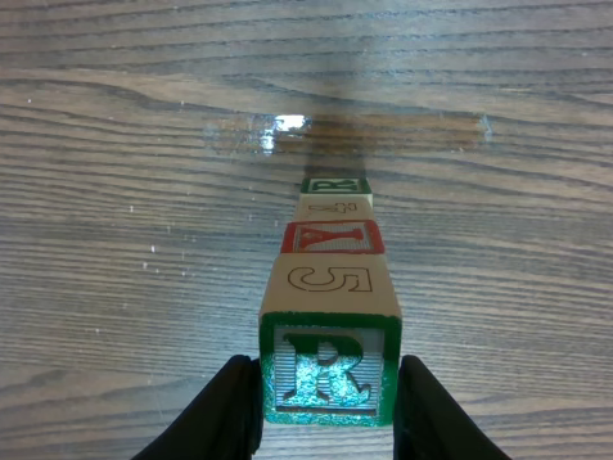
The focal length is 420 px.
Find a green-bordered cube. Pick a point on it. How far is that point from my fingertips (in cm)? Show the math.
Where the fingertips would meet: pixel (310, 380), depth ≈ 9.5 cm
Green-bordered cube: pixel (330, 310), depth ≈ 8.9 cm
Forward = object depth − fingertip depth = 8.9 − 9.5 = -0.6 cm
Right of the fingertips ≈ 0.4 cm
Down from the fingertips ≈ -1.7 cm
Total distance = √(forward² + right² + down²) = √((-0.6)² + 0.4² + (-1.7)²) = 1.8 cm
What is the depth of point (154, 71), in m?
0.18
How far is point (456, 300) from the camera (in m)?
0.22
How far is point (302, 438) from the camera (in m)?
0.25
